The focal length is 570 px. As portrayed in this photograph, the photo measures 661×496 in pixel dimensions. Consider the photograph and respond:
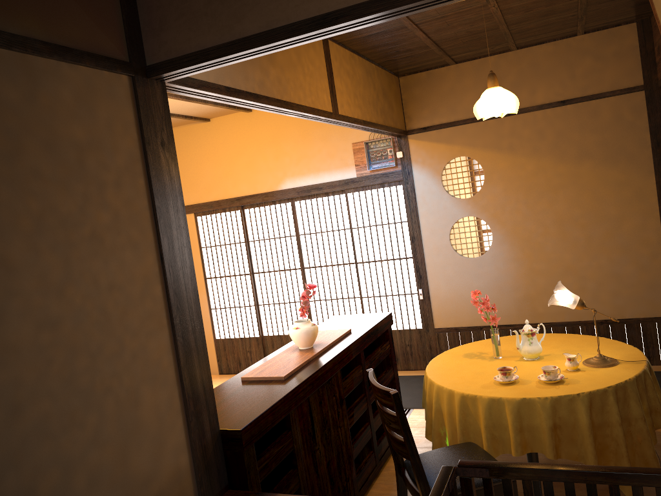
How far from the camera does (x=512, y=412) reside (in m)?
3.02

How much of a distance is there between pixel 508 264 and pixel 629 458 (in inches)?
106

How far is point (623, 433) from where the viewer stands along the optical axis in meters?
2.96

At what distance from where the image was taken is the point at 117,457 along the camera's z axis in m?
1.92

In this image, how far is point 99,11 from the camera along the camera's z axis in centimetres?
209

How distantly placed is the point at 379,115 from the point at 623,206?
2.34 metres

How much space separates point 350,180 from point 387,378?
8.29 feet

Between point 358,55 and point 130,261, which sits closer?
point 130,261

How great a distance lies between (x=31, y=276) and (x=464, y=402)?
238 centimetres

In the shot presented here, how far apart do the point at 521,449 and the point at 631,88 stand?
3533 millimetres

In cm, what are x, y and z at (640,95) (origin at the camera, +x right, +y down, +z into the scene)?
(271, -118, 500)

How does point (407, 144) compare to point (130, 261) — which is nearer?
point (130, 261)

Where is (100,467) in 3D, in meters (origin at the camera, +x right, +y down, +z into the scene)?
(-0.74, 0.76, 1.85)

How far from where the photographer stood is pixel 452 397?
3.30 m

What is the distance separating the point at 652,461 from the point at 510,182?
9.82ft

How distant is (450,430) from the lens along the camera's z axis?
332 cm

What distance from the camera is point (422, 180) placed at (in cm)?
582

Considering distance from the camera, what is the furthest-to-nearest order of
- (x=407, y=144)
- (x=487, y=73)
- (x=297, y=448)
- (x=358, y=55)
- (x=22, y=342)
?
1. (x=407, y=144)
2. (x=487, y=73)
3. (x=358, y=55)
4. (x=297, y=448)
5. (x=22, y=342)

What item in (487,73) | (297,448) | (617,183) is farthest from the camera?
(487,73)

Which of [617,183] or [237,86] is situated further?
[617,183]

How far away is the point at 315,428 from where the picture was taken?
305 cm

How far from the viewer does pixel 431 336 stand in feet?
19.5

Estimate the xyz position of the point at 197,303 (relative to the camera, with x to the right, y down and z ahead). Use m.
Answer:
(-0.56, 0.30, 2.38)
